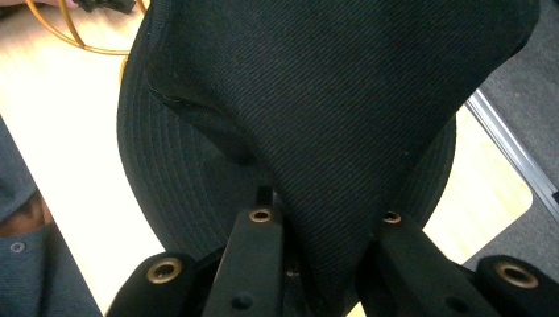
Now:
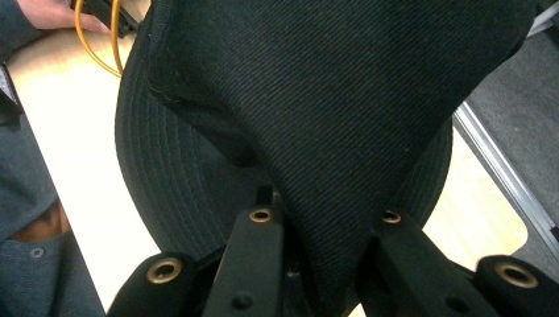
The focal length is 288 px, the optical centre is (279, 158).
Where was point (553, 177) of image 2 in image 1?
[554, 142]
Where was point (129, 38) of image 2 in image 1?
[101, 13]
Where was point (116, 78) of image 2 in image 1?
[89, 58]
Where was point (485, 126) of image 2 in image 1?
[485, 93]
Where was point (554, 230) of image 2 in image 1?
[555, 195]
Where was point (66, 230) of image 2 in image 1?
[49, 221]
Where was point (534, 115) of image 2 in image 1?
[535, 80]
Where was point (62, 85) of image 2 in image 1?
[30, 68]
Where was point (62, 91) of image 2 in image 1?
[31, 75]
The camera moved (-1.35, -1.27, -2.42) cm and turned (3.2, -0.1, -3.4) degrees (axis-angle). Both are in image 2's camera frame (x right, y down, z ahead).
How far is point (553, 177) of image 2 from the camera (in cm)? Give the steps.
Match in image 1: (554, 142)
Lens distortion: small
Corrected for the turn = (554, 142) rotated by (-3.2, 0.1, 3.4) degrees = (555, 174)
Disparity in y = 174 − 177 = -3 px, too small to triangulate
Depth by eye ≈ 126.9 cm
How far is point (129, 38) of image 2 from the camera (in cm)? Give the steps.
Match in image 1: (101, 13)
Lens distortion: small
Corrected for the turn = (101, 13) rotated by (-3.2, 0.1, 3.4) degrees = (115, 23)
Disparity in y = 23 − 38 = -15 px
Pixels from centre = 23 − 158 = -135 px
Depth = (focal length × move down − pixels from centre × move ahead) / disparity = (288 × (-1.27) − (-135) × (-2.42)) / (-15) = (-365.76 − 326.7) / (-15) = -692.46 / (-15) = 46.2 cm
